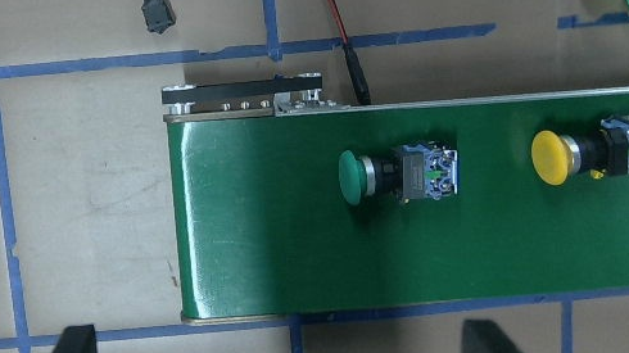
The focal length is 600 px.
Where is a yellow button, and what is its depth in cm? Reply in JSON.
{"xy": [551, 154], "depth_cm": 41.6}
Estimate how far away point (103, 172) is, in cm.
51.0
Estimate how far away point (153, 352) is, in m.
0.530
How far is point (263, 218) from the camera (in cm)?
43.7
